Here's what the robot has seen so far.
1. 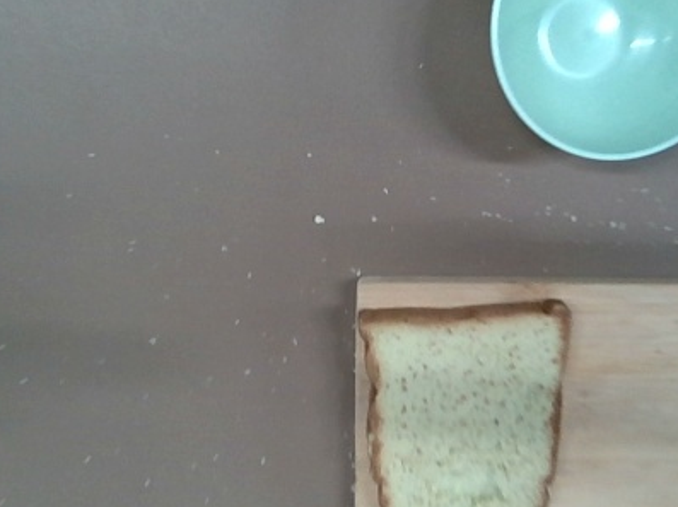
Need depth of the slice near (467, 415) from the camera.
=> Around 364 mm
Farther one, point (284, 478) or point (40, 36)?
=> Point (284, 478)
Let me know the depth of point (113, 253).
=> Around 382 mm
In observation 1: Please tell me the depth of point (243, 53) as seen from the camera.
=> Around 355 mm
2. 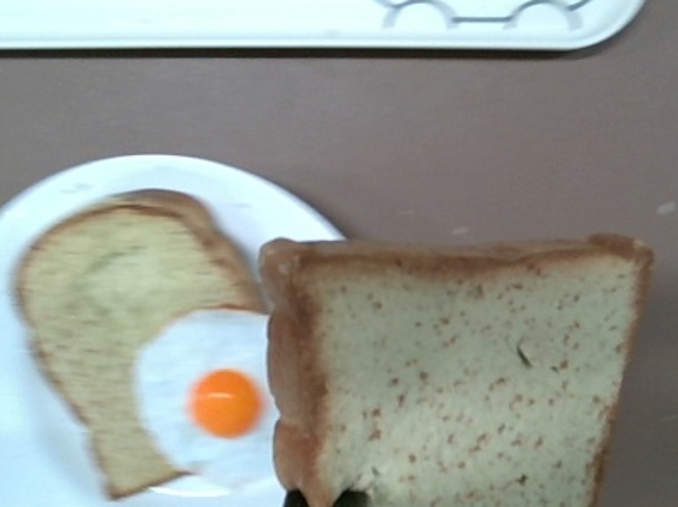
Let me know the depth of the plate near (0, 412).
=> Around 336 mm
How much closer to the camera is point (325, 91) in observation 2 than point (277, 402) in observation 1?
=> 74 mm
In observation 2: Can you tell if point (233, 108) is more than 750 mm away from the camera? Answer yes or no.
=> No
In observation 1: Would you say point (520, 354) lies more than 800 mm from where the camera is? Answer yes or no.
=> No
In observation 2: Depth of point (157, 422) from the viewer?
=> Around 325 mm
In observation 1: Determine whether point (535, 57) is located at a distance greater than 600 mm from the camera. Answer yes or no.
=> No
